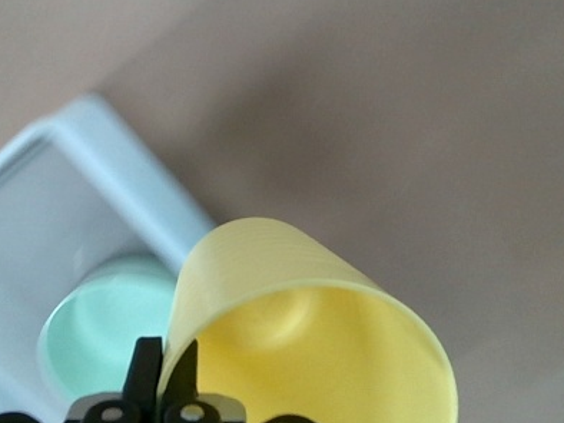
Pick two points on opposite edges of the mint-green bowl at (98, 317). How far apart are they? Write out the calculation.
Real span: about 11.3 cm
Edges: (54, 389), (158, 262)
Apparent span = sqrt((158 - 54)^2 + (389 - 262)^2) = 164 px
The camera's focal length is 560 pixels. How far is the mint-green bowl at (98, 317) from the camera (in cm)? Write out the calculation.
Depth = focal length * real span / apparent span = 560 * 11.3 / 164 = 38.6 cm
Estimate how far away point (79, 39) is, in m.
0.344
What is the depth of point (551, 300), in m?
0.410
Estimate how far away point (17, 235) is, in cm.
39.6
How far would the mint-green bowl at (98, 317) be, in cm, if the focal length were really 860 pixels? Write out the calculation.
Depth = focal length * real span / apparent span = 860 * 11.3 / 164 = 59.3 cm
